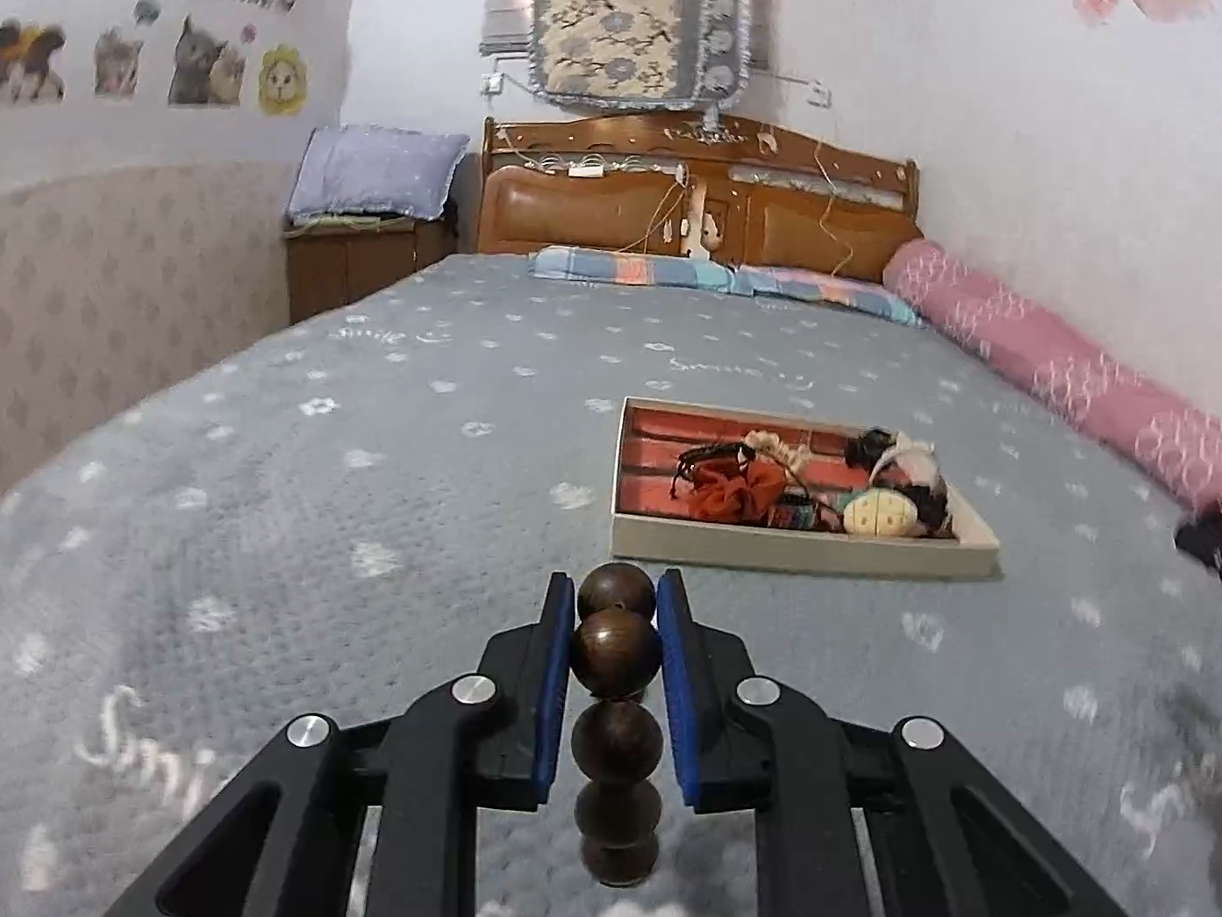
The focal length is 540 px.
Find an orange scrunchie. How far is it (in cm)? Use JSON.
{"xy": [728, 492], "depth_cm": 39.4}
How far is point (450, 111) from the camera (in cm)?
186.7
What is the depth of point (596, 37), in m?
1.644
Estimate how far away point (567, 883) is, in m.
0.169
